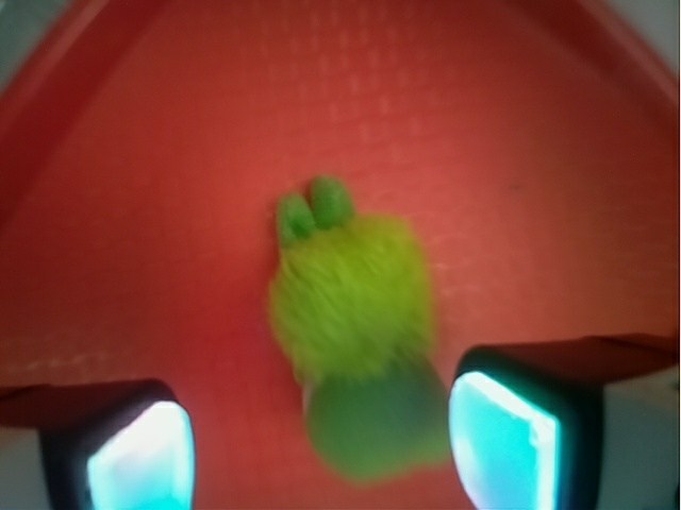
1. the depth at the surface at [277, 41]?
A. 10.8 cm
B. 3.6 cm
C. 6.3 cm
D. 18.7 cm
A
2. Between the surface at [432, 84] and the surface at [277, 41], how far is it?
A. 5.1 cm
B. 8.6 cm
A
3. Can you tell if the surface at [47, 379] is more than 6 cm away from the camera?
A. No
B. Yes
B
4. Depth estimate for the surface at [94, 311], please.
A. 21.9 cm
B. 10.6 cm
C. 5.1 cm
B
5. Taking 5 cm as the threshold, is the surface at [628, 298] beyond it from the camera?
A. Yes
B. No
A
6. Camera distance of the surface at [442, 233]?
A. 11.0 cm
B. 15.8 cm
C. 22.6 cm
A
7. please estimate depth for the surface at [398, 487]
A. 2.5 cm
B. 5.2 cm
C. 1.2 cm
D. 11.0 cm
D
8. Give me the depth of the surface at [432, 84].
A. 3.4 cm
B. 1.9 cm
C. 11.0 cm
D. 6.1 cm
C
